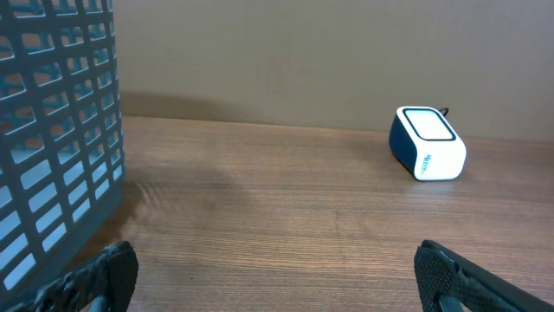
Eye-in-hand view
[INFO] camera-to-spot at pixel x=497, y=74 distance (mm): 566
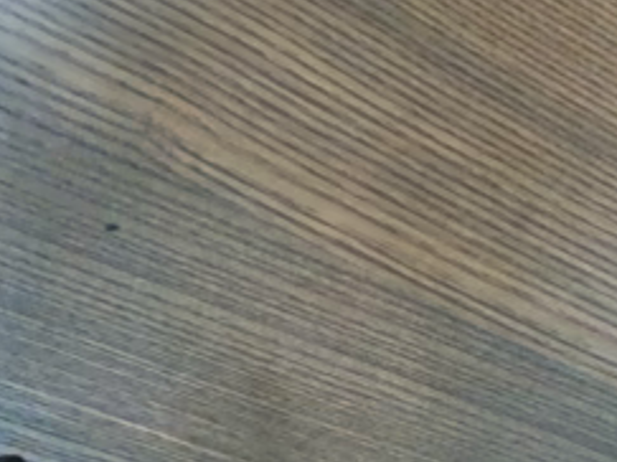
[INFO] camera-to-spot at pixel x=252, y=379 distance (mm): 200
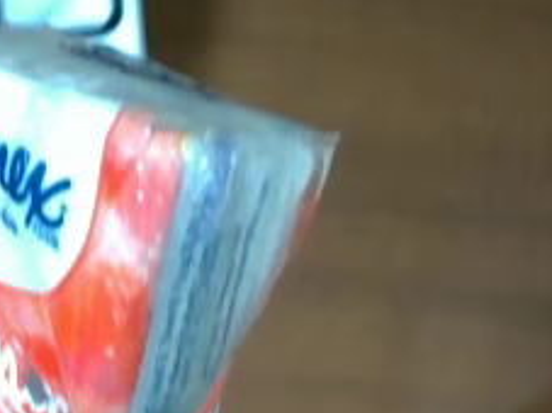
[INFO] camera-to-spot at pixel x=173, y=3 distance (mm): 487
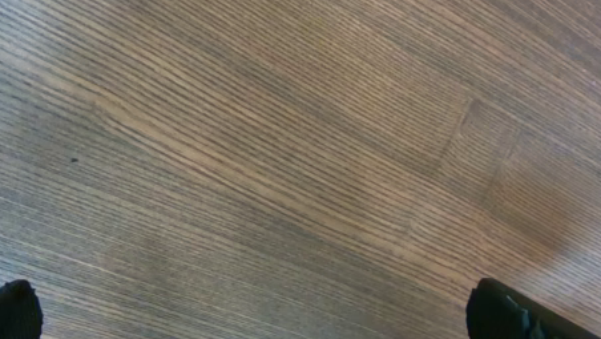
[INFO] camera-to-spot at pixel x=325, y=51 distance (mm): 207
